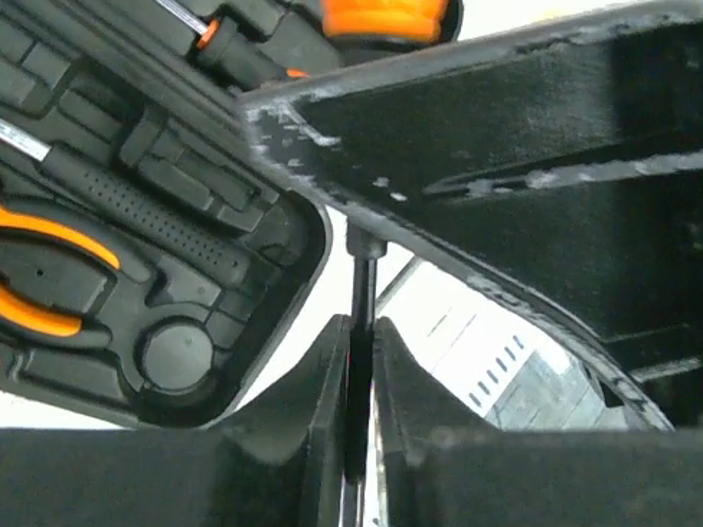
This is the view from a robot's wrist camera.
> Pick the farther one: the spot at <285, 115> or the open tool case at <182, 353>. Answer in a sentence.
That would be the open tool case at <182, 353>.
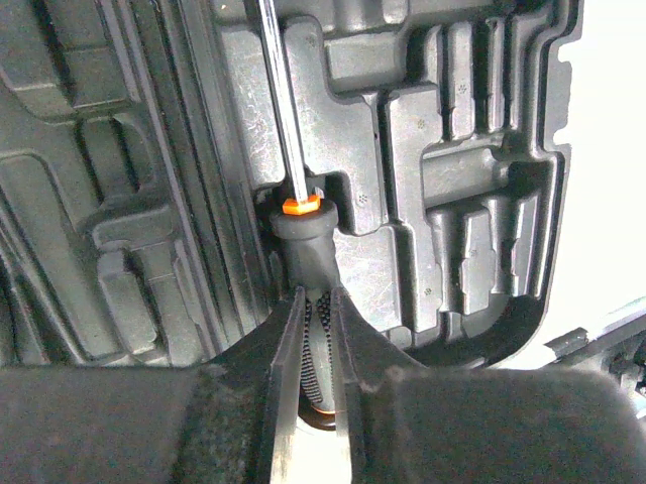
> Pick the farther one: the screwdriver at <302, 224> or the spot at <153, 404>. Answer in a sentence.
That would be the screwdriver at <302, 224>.
